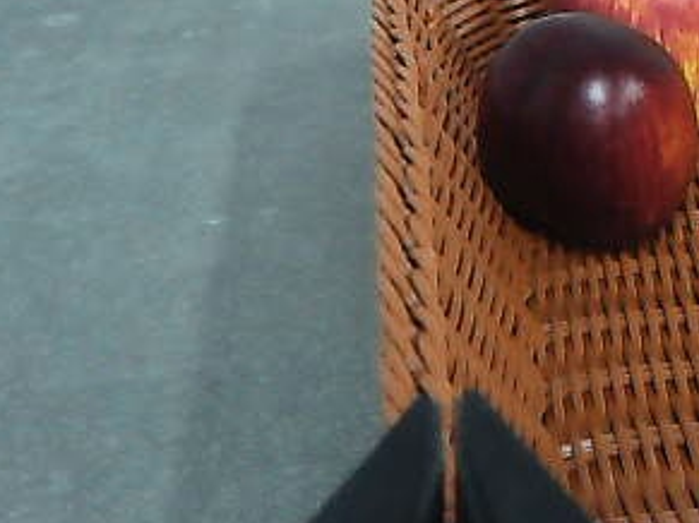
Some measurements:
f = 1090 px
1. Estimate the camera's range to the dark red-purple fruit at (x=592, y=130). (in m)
0.286 metres
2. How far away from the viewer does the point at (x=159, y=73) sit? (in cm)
46.2 centimetres
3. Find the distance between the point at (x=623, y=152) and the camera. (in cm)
28.7 centimetres
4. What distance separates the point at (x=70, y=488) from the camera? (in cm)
28.5 centimetres
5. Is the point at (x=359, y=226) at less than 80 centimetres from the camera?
yes
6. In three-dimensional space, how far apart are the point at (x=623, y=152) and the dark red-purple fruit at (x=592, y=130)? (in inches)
0.4 inches
